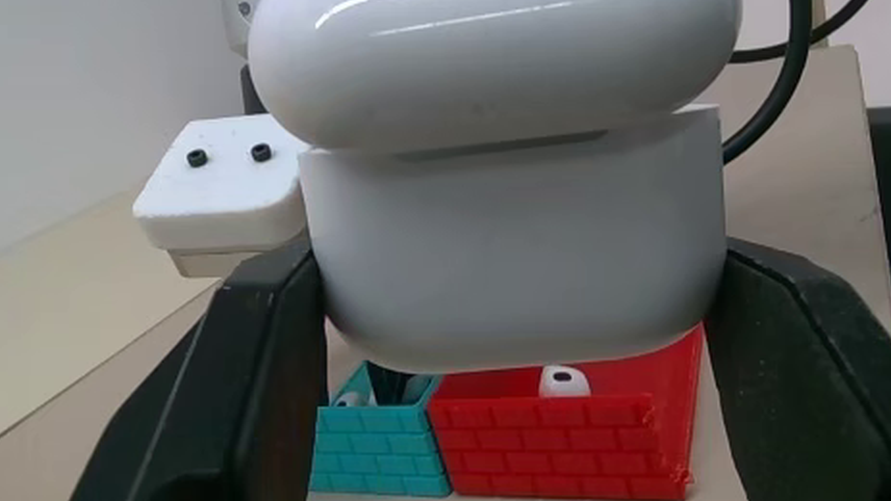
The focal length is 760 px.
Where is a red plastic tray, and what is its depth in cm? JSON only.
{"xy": [616, 442], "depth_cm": 21.0}
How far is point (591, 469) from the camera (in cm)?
21.6
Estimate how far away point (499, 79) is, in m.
0.074
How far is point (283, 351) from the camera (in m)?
0.076
